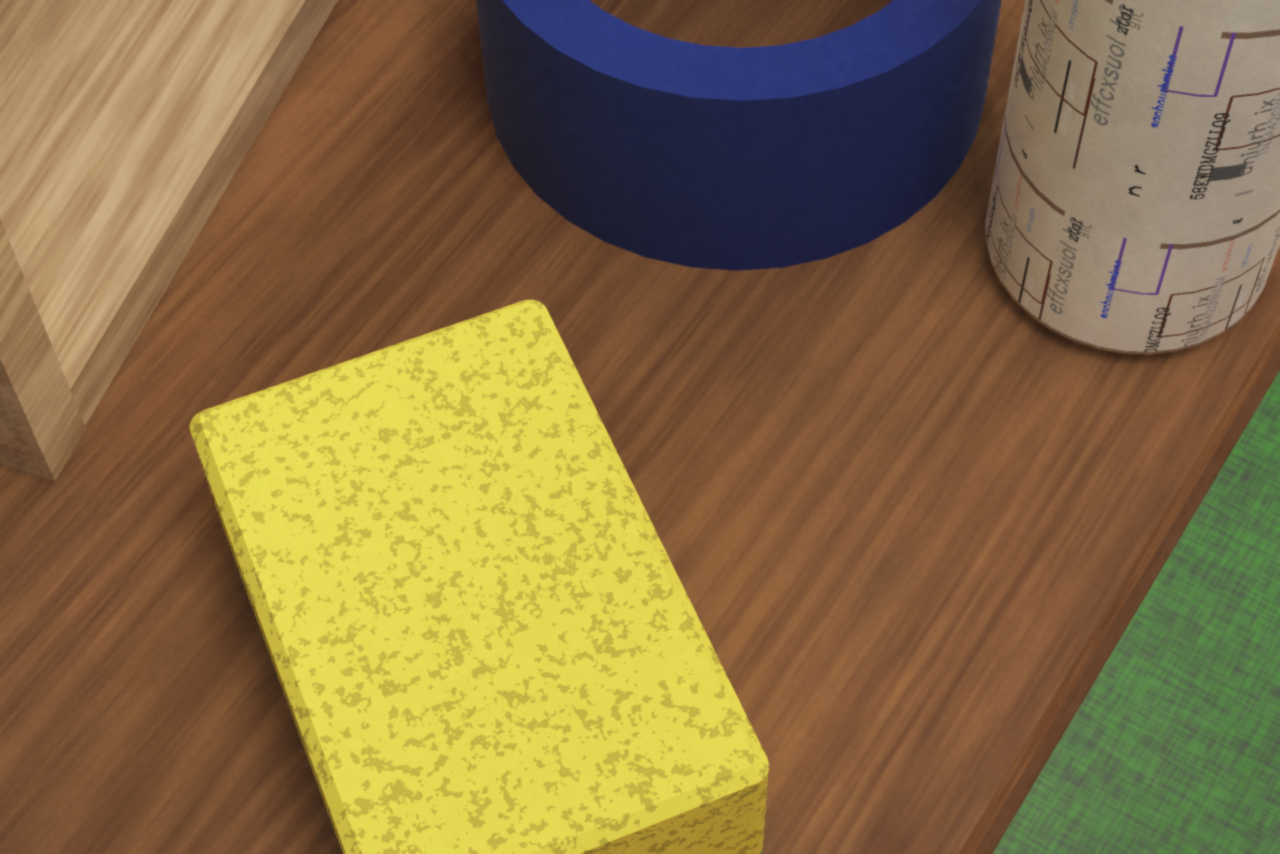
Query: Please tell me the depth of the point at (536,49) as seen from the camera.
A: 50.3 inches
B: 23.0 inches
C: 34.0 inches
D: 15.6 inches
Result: D
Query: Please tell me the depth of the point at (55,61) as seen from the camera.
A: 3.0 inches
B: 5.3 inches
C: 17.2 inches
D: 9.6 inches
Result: C
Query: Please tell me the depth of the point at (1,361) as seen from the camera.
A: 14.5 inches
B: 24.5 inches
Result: A
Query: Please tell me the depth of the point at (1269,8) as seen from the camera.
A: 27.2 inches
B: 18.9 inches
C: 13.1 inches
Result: C
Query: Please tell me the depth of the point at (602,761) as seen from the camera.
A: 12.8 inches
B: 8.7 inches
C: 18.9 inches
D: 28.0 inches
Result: A
